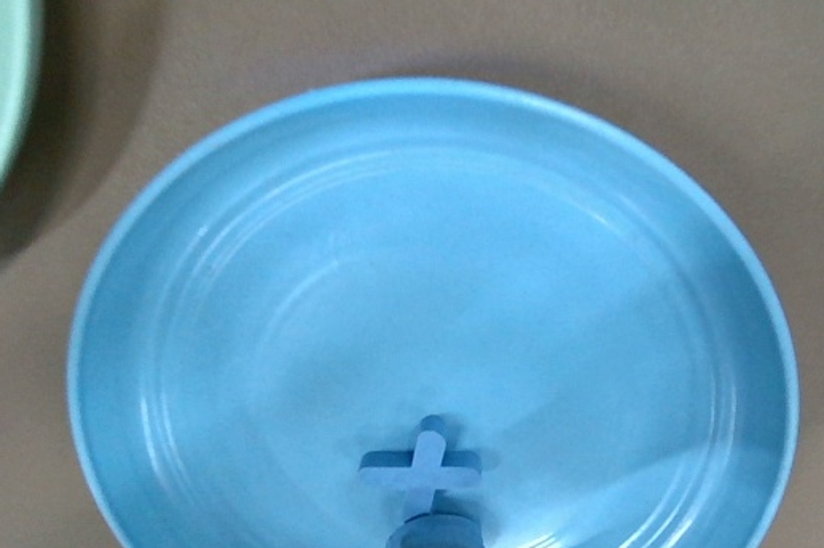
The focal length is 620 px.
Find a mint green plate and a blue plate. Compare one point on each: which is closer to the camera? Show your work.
Mint green plate: at (5, 7), depth ≈ 12.3 cm
Blue plate: at (380, 254), depth ≈ 16.7 cm
Depths: 12.3 < 16.7
Closer to the camera: mint green plate
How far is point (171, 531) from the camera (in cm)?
19.3
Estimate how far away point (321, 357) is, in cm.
18.1
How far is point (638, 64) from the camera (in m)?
0.151
